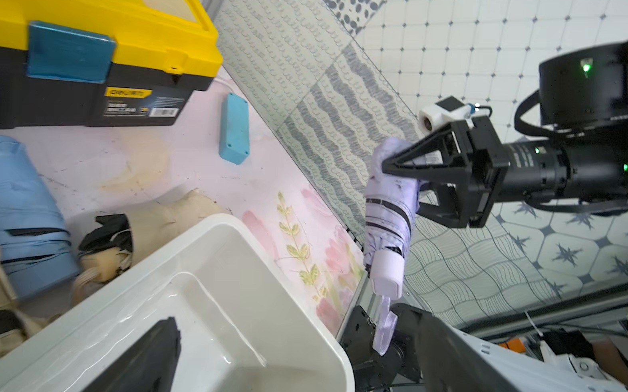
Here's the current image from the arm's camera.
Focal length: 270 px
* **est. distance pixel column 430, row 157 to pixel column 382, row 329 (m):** 0.22
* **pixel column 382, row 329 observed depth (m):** 0.37
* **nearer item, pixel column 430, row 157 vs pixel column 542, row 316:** pixel column 430, row 157
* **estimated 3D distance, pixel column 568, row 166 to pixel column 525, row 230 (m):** 0.39
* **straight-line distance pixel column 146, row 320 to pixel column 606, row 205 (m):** 0.47
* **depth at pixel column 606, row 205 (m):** 0.26
